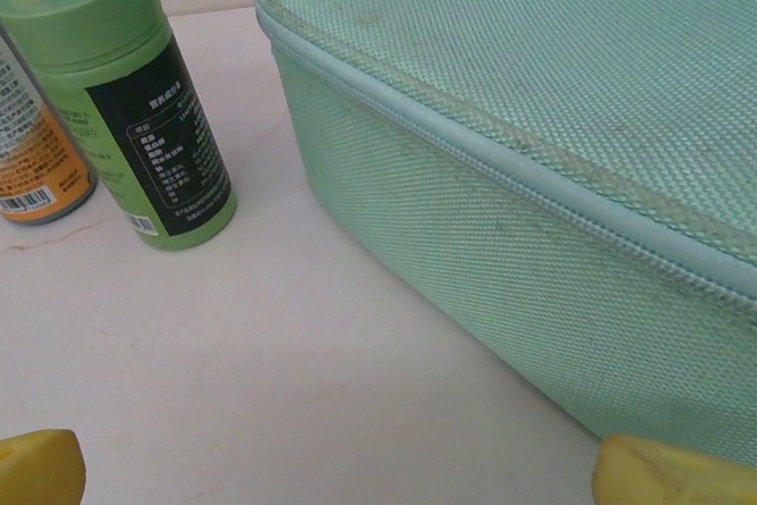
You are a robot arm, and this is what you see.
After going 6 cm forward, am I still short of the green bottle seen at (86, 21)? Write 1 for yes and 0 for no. 1
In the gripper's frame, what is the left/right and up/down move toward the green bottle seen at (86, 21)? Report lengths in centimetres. It's 7.5 cm left and 7.1 cm up.
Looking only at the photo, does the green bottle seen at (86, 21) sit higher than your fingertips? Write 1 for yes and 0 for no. 1.
